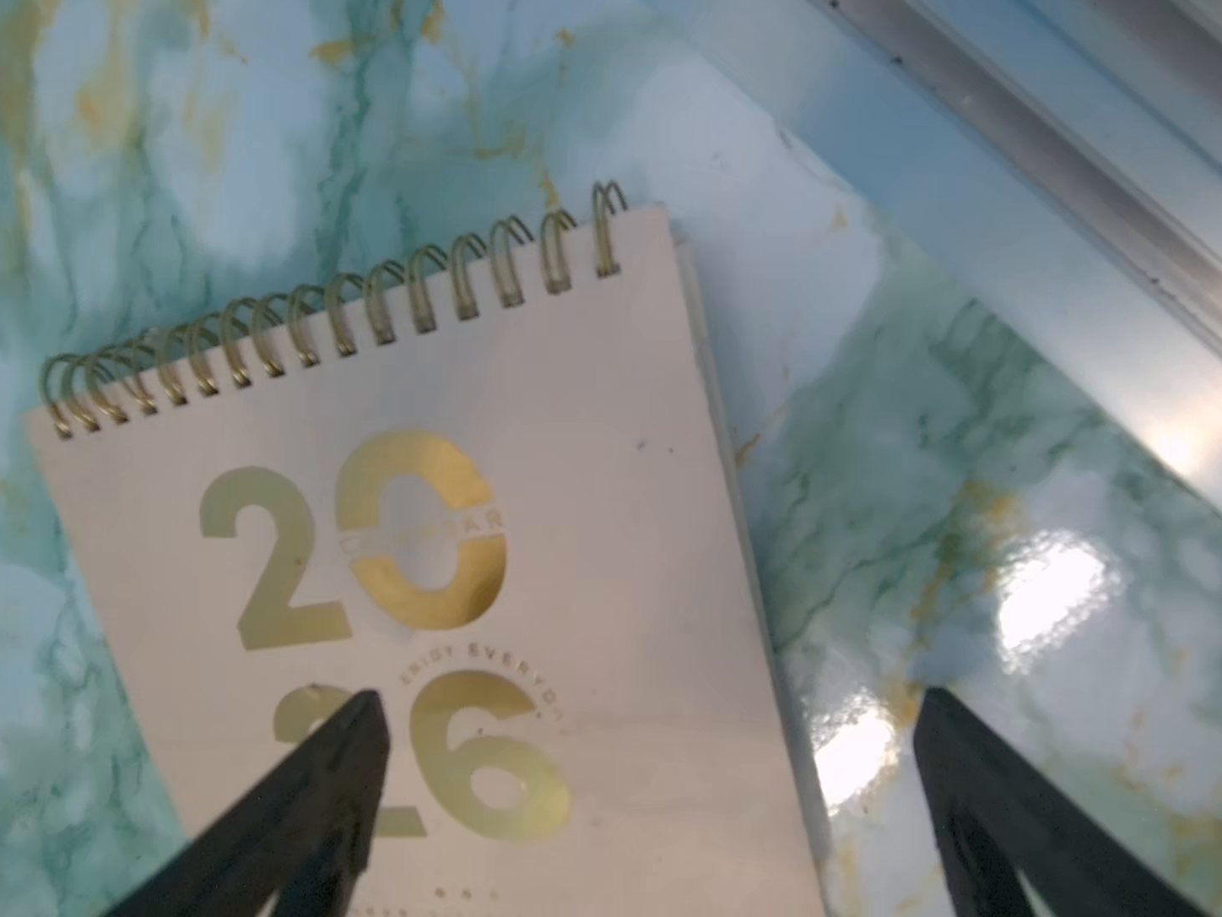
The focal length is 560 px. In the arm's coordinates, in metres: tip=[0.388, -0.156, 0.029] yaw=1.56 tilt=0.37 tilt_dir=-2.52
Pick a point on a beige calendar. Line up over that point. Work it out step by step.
Beige calendar: at (393, 482)
Going straight down, the gripper lands at: (644, 704)
Offset right in the picture ≈ -0.044 m
Offset up in the picture ≈ 0.037 m
Picture right, in the arm's axes = (cos(yaw), sin(yaw)) = (cos(1.56), sin(1.56)) = (0.011, 1.000)
Picture up, in the arm's axes = (-sin(yaw), cos(yaw)) = (-1.000, 0.011)
Move = offset right * picture right + offset up * picture up = -0.044 * (0.011, 1.000) + 0.037 * (-1.000, 0.011) = (-0.037, -0.044) m
Goal = tip + move = (0.388, -0.156) + (-0.037, -0.044) = (0.351, -0.200) m
Length of the move = sqrt((-0.037)^2 + (-0.044)^2) = 0.057 m
Lined up before moving (within 0.02 m)? 0.057 >= 0.02, so no
